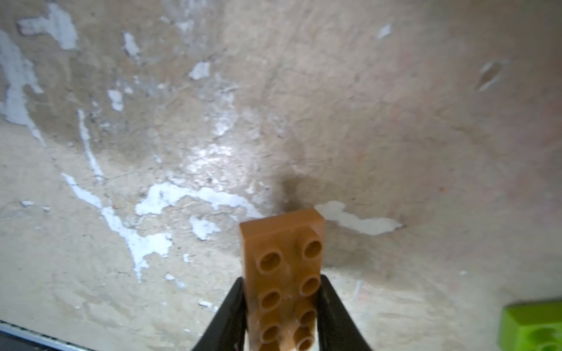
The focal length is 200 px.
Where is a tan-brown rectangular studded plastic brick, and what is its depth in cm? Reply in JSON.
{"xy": [282, 240], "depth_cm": 7.0}
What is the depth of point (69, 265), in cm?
12.4
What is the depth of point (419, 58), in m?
0.066
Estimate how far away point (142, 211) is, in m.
0.102
